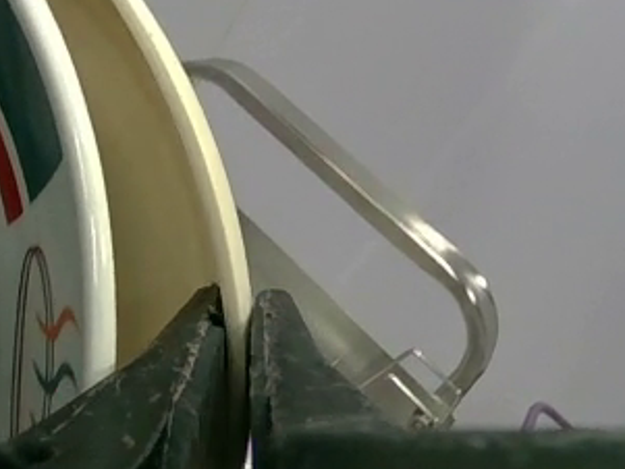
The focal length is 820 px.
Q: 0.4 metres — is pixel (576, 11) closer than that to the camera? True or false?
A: False.
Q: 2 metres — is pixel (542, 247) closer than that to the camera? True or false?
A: True.
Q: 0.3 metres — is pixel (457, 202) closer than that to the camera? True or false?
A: False.
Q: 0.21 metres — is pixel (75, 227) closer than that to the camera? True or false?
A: True.
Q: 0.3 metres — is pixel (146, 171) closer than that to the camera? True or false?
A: True.
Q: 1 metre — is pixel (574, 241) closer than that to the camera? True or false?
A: True.
